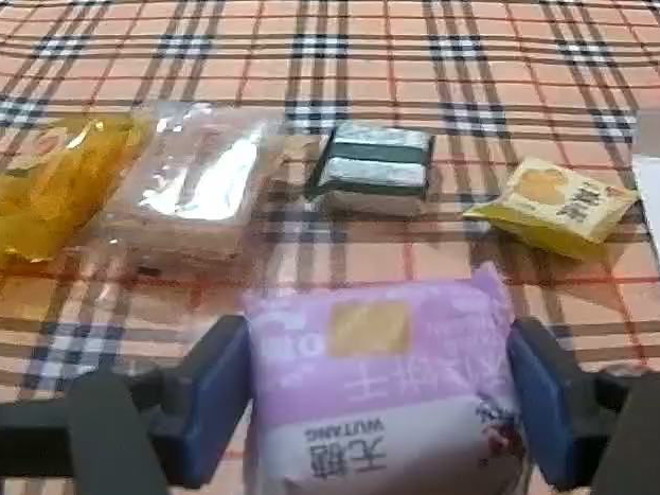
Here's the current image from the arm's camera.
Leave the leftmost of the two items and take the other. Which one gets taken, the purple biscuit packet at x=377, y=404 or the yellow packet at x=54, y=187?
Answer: the purple biscuit packet
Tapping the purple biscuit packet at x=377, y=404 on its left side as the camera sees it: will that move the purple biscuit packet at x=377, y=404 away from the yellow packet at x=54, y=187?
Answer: yes
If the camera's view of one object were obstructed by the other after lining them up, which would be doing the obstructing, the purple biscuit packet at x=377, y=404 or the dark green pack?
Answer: the purple biscuit packet
